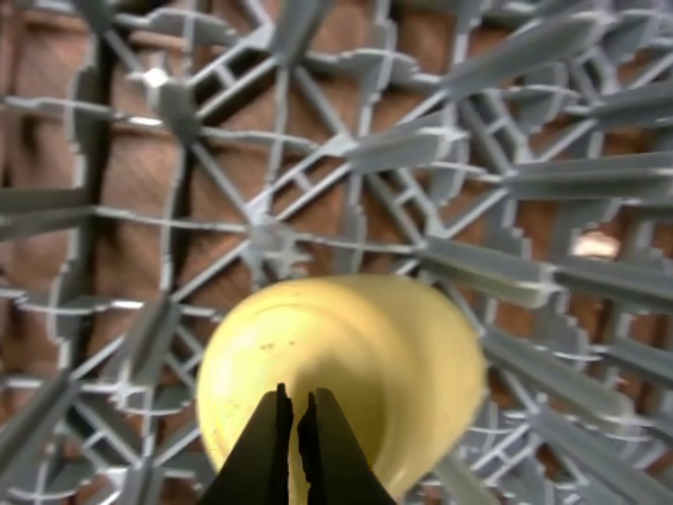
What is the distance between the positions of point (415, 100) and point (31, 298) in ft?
0.591

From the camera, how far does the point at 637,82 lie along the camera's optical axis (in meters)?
0.221

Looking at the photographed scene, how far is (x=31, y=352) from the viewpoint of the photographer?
0.617 feet

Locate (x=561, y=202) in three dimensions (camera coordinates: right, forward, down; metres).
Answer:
(0.110, 0.231, -0.024)

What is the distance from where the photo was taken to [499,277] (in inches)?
5.66

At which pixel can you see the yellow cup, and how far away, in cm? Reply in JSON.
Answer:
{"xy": [342, 352], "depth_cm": 10.8}

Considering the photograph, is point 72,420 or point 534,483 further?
point 534,483

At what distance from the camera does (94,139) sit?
0.175 m

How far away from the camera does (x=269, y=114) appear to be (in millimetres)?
193

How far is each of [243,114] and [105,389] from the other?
0.128 metres

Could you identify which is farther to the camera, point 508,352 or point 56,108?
point 508,352

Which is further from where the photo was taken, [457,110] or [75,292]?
[457,110]

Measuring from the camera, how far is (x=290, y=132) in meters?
0.197

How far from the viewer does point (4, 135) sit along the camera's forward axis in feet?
0.576

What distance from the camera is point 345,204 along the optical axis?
0.200 metres

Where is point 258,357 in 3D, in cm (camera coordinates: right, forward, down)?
(-1.9, 10.7, 2.5)

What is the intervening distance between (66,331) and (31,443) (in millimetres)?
45

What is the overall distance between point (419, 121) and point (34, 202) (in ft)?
0.370
